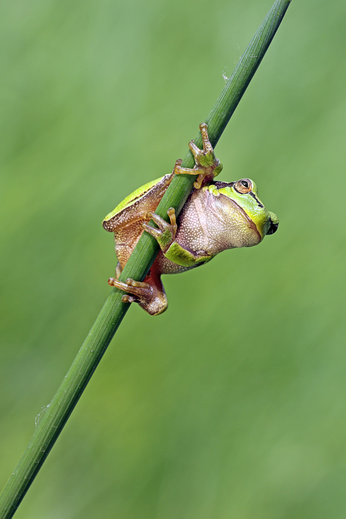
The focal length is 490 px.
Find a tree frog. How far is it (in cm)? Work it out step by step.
Position in the image: (191, 227)
Edges: (109, 278), (253, 182)
Apparent size = √((253 − 109)² + (278 − 182)²) = 173 px
Actual size ≈ 3.9 cm
Distance = focal length × actual size ÷ apparent size = 490 × 3.9 ÷ 173 = 11.0 cm
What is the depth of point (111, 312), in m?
0.09
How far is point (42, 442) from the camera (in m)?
0.09
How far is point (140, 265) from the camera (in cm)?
9.5
